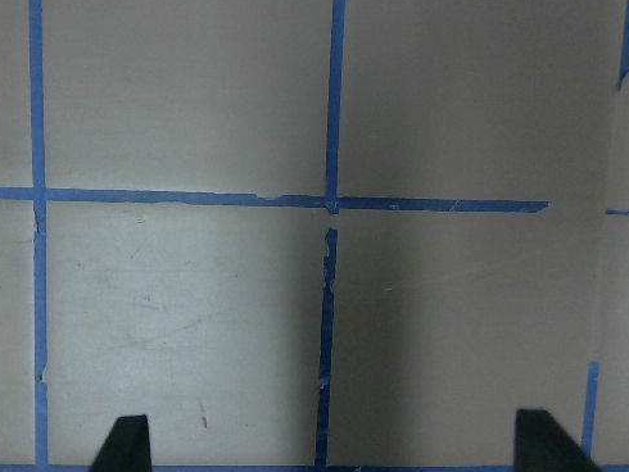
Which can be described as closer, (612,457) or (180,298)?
(180,298)

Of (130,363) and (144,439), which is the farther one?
(130,363)

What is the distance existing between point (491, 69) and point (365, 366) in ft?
0.89

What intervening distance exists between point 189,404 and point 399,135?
0.955 feet

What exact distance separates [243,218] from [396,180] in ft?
0.43

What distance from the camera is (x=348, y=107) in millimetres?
489

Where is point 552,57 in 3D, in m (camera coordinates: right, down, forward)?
(0.197, -0.149, 0.500)

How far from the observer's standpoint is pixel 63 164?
47.1 centimetres

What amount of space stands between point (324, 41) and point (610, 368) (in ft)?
1.25

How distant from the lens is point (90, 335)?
0.49m

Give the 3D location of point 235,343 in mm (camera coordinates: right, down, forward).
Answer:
(-68, 91, 510)

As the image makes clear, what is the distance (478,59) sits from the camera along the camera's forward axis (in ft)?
1.62

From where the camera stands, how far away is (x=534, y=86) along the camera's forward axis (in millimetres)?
502

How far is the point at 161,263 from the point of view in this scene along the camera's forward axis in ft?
1.61

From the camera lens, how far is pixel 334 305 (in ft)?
1.69

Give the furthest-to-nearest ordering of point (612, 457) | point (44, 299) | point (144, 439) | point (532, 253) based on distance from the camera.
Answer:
1. point (612, 457)
2. point (532, 253)
3. point (44, 299)
4. point (144, 439)

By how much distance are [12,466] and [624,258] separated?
0.56 meters

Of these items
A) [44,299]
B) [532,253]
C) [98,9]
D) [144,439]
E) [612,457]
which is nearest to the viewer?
[144,439]

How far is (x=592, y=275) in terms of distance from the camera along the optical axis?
0.53 metres

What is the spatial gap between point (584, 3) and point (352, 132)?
0.22 metres

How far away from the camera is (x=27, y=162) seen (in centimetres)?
46.8

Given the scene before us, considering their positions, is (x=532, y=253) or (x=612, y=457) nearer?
(x=532, y=253)

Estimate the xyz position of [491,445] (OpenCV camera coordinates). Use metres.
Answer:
(0.157, 0.187, 0.549)
